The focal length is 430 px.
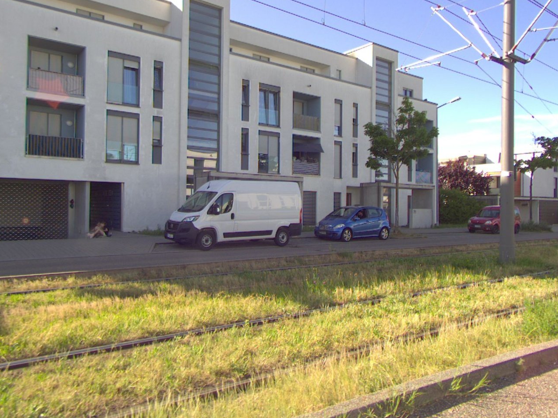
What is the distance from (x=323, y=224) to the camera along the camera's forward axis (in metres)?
19.9

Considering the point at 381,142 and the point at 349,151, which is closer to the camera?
the point at 381,142

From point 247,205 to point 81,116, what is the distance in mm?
9720

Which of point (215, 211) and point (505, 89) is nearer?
point (505, 89)

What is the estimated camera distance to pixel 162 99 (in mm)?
21869

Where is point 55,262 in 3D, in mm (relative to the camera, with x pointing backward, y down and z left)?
(-9414, 1195, 5121)

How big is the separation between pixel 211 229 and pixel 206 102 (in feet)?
40.3

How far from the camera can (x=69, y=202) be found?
829 inches

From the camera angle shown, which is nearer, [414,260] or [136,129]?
[414,260]

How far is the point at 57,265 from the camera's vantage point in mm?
8988

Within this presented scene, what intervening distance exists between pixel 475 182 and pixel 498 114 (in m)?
39.5

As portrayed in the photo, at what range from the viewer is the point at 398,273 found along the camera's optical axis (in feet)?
29.2

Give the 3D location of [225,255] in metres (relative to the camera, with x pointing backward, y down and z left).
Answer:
(-11.67, 1.21, 1.47)

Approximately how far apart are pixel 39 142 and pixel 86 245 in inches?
307

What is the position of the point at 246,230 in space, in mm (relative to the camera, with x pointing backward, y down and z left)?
(-16071, 783, 1235)

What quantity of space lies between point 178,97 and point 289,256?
14.1 metres

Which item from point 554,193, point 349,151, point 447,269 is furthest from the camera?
point 554,193

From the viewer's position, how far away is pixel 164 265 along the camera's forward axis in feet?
30.3

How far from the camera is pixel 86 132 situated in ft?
63.8

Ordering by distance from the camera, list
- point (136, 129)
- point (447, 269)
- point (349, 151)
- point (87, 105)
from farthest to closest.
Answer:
point (349, 151) → point (136, 129) → point (87, 105) → point (447, 269)

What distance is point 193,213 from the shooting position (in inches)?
579

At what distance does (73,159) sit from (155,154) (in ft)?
13.6

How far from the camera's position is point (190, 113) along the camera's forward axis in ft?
76.1
